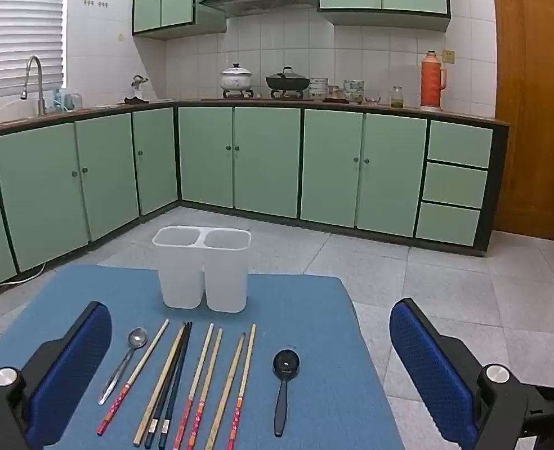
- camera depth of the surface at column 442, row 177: 176.4cm
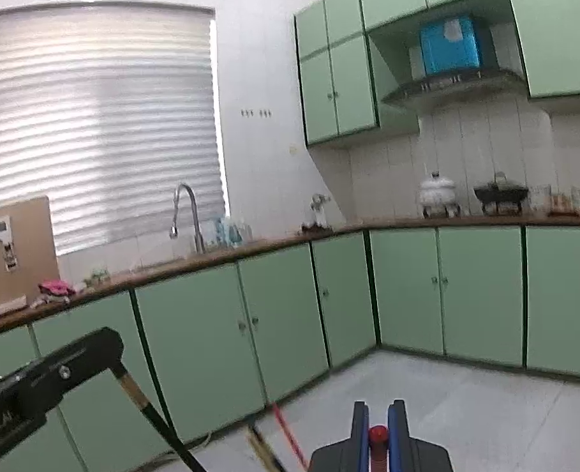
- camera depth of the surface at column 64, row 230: 174.2cm
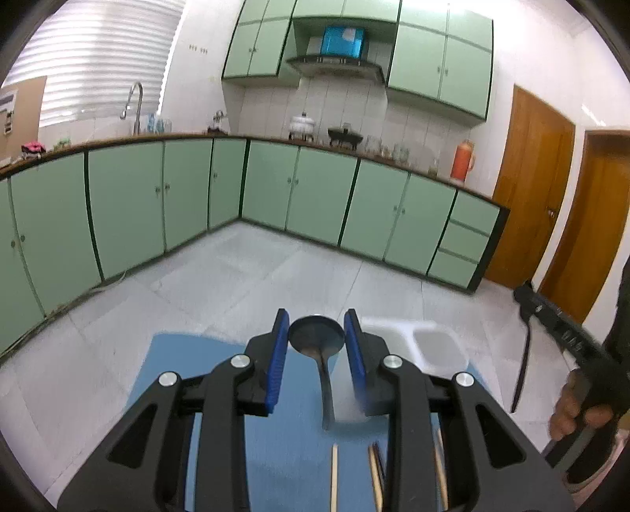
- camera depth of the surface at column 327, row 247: 199.7cm
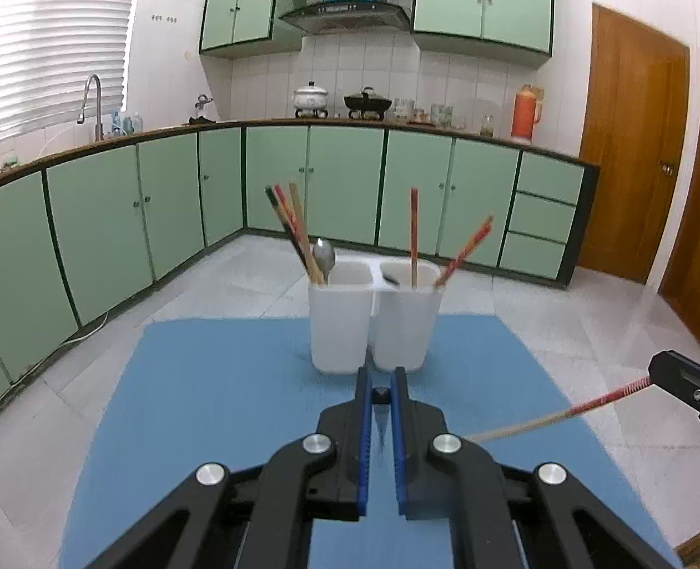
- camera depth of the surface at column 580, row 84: 161.6cm
